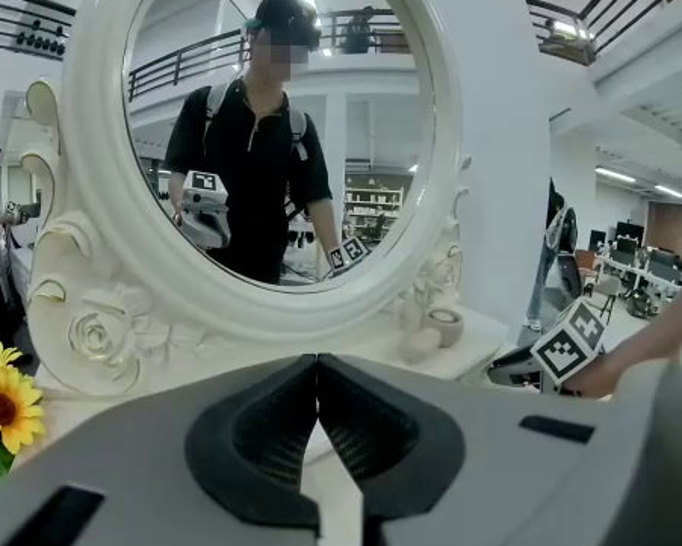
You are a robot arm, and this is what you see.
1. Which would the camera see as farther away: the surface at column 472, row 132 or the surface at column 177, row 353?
surface at column 472, row 132
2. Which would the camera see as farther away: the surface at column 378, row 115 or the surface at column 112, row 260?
surface at column 378, row 115
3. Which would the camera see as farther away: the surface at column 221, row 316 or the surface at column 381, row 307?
surface at column 381, row 307
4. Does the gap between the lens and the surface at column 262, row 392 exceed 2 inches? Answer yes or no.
Yes
